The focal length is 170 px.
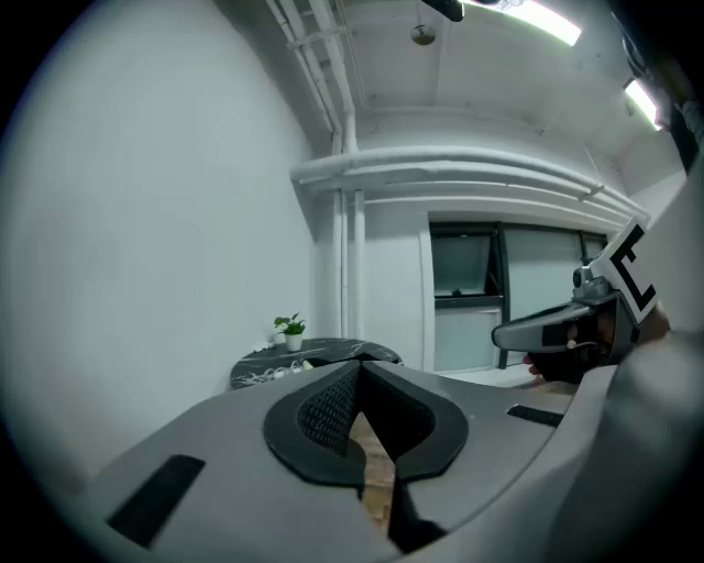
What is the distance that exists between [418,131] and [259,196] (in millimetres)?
1732

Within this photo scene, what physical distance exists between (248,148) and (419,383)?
1.213m

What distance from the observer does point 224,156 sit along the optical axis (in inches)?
22.68

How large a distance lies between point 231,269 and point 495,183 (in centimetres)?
208.0

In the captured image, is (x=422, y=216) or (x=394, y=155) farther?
(x=422, y=216)

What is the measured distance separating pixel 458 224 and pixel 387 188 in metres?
0.864

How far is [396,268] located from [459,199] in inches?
37.00

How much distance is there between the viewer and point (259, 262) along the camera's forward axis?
886mm

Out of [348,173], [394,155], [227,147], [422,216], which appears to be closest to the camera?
[227,147]

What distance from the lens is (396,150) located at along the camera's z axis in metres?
0.981

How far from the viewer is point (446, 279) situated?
177.6cm

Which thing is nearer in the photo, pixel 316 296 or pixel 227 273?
pixel 227 273

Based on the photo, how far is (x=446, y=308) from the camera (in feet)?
5.321

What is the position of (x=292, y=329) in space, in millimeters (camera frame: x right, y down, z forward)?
(-351, 271, 882)

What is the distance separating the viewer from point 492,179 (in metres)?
1.056

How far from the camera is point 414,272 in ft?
4.672

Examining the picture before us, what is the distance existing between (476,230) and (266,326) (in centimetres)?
213.3

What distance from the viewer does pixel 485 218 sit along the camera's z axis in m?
1.438

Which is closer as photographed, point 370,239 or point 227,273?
point 227,273

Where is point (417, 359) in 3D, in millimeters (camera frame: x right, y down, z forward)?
(567, 706, 1377)

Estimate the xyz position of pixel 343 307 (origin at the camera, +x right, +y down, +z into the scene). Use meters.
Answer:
(-0.090, 0.213, 1.339)

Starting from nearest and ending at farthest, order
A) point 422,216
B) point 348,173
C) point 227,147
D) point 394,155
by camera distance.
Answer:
point 227,147 < point 394,155 < point 348,173 < point 422,216

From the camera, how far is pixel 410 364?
1386mm
